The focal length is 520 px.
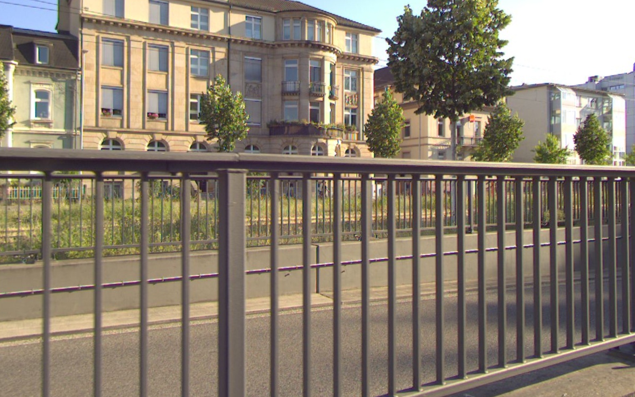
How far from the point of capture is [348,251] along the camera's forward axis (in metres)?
8.20

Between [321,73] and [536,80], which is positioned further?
[536,80]

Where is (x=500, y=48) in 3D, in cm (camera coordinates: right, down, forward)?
(414, -327, 1192)

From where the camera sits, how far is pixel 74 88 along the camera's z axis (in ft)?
124

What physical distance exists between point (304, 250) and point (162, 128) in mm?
36357

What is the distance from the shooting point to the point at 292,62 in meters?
46.6

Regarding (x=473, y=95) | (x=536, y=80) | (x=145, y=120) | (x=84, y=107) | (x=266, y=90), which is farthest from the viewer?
(x=536, y=80)

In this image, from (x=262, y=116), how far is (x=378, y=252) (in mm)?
39049

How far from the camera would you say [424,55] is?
1128 centimetres

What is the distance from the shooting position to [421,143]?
57406mm

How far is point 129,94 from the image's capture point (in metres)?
39.9

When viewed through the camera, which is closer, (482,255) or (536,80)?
(482,255)

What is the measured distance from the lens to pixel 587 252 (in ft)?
8.93

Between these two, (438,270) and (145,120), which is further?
(145,120)

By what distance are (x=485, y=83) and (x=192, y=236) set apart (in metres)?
7.58

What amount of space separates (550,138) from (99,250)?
60.3 meters

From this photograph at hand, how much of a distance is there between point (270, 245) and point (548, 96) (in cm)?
6942

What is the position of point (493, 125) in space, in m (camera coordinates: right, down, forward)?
(11.31, -4.55, 34.02)

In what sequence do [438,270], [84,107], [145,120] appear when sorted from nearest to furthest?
1. [438,270]
2. [84,107]
3. [145,120]

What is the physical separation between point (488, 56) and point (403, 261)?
581 cm

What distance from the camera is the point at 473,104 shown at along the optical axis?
11.9 metres

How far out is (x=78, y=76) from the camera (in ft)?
124

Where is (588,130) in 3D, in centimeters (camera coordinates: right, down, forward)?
(2027, -498, 4011)
